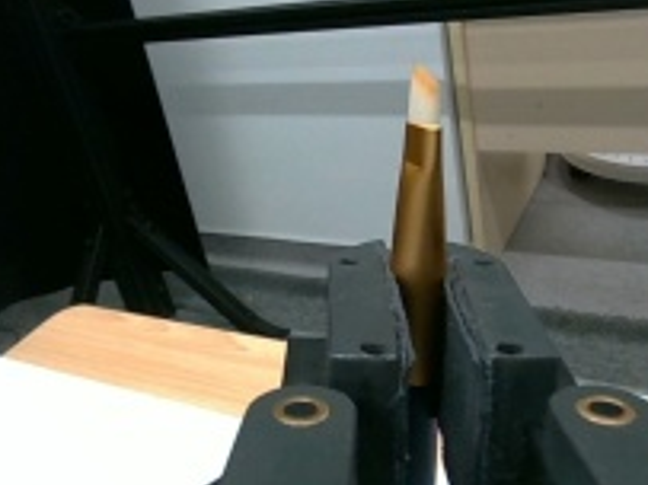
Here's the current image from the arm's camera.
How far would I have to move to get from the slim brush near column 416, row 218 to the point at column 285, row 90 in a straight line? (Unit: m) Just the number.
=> 1.46
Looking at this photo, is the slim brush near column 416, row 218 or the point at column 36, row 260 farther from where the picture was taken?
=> point at column 36, row 260
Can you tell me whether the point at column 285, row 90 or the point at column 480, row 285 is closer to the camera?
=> point at column 480, row 285
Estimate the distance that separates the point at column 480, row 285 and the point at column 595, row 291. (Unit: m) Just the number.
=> 1.48
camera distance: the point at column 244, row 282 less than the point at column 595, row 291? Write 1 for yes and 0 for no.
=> 0
